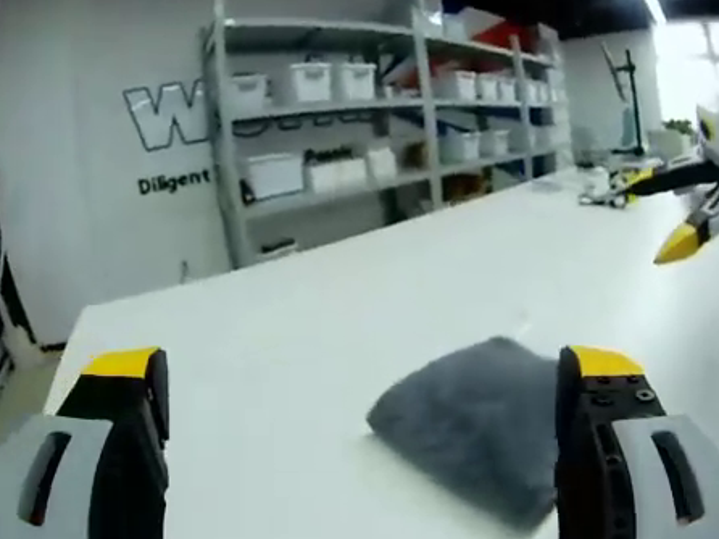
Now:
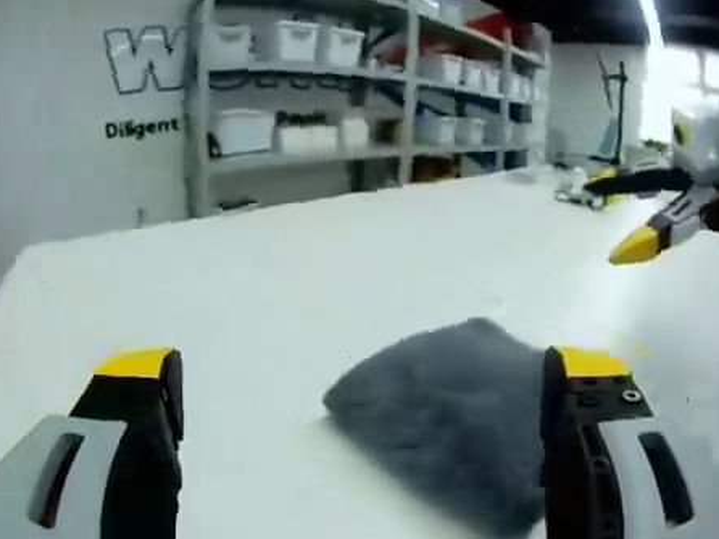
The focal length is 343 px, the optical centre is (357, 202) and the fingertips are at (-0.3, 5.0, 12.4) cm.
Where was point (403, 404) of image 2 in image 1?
[432, 416]
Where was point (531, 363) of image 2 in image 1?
[547, 372]
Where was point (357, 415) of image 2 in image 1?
[397, 428]
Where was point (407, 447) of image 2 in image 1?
[436, 453]
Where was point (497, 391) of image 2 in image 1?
[515, 399]
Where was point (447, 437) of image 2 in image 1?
[471, 441]
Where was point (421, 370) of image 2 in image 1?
[448, 385]
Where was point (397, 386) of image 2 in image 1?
[427, 401]
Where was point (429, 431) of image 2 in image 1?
[455, 437]
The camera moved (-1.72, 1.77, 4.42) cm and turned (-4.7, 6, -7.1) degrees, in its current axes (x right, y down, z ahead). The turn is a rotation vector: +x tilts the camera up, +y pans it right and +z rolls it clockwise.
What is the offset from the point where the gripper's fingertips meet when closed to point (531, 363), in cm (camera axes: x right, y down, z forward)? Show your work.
In image 1: (547, 372)
Lens distortion: too large to triangulate
Depth ≈ 24.1 cm
Right of the camera ≈ 14.8 cm
Down from the camera ≈ 13.7 cm
Offset = (right, down, depth) − fingertips = (14.8, 13.7, 24.1) − (-0.3, 5.0, 12.4) = (15.1, 8.7, 11.7) cm
Between the fingers? no
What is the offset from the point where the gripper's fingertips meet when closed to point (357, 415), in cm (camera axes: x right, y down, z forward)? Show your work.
In image 1: (397, 428)
Lens distortion: too large to triangulate
Depth ≈ 21.7 cm
Right of the camera ≈ 0.0 cm
Down from the camera ≈ 15.7 cm
Offset = (right, down, depth) − fingertips = (0.0, 15.7, 21.7) − (-0.3, 5.0, 12.4) = (0.3, 10.7, 9.3) cm
Between the fingers? no
